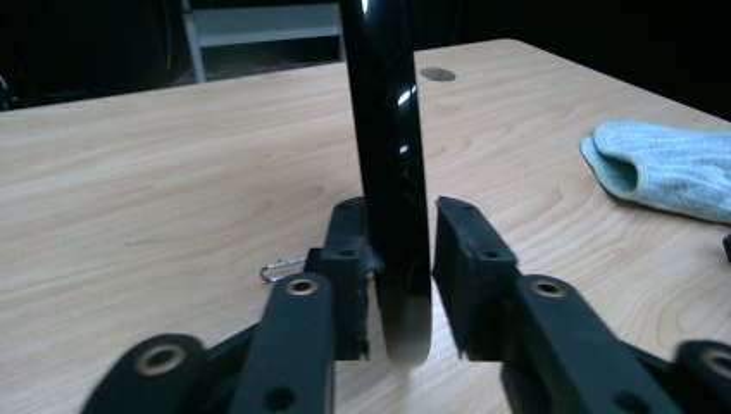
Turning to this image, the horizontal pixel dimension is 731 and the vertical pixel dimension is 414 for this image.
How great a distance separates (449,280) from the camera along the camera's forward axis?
0.307 ft

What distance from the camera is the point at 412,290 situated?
0.10 metres

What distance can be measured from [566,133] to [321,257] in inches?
16.08

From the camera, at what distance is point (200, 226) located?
10.12 inches

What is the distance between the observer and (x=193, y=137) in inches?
13.44

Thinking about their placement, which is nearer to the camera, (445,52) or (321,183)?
(321,183)

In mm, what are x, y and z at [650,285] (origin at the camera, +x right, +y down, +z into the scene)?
(191, 52, 249)

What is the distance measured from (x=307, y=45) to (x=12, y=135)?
1863 millimetres

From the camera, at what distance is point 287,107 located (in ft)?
1.31

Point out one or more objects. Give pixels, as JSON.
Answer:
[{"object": "small metal ring", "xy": [281, 269]}]

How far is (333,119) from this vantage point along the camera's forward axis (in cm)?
38.8

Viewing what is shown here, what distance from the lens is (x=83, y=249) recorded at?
234 mm

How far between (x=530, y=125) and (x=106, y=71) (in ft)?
5.25

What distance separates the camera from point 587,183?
33.5 centimetres

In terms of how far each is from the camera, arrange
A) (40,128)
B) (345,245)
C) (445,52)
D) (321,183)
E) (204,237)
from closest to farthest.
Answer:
(345,245), (204,237), (321,183), (40,128), (445,52)

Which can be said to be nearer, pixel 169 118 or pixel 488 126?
pixel 169 118

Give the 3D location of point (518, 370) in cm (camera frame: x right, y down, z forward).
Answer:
(2.9, 3.1, 7.1)

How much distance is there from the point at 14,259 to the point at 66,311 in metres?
0.06
